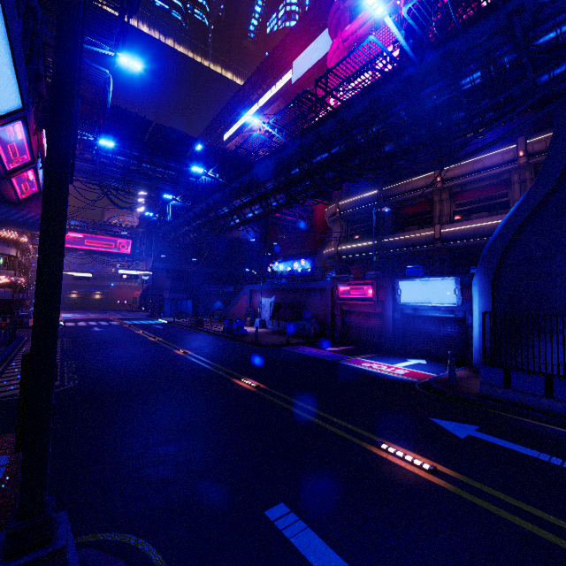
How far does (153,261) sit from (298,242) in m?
22.5

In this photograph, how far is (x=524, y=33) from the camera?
31.2 ft

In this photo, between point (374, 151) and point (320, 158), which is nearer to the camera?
point (374, 151)

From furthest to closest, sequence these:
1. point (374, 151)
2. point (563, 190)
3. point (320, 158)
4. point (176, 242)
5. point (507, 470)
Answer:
point (176, 242), point (320, 158), point (374, 151), point (563, 190), point (507, 470)

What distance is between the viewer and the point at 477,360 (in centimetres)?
1296

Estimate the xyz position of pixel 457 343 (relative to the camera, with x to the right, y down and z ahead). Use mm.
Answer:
(9923, 3442, 16078)

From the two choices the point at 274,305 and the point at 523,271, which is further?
the point at 274,305

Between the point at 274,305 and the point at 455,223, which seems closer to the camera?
the point at 455,223

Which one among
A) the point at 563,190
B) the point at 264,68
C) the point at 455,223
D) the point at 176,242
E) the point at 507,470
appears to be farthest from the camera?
the point at 264,68

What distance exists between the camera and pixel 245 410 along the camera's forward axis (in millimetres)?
8156

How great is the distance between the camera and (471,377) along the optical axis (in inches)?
468

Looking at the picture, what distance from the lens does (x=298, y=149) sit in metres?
17.2

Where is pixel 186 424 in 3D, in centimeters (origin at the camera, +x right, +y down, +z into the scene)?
(-246, 359, 720)

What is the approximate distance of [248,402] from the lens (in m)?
8.79

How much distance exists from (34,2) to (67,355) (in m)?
14.5

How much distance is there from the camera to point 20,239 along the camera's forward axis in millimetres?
30234

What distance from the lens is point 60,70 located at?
8.84 feet

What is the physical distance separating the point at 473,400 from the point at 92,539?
405 inches

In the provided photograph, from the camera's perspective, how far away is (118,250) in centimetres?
5556

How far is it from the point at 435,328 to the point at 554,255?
716 centimetres

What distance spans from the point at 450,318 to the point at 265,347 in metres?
11.5

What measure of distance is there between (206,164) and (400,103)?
2546cm

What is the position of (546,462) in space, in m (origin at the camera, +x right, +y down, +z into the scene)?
(5.43, 3.72, 5.84)
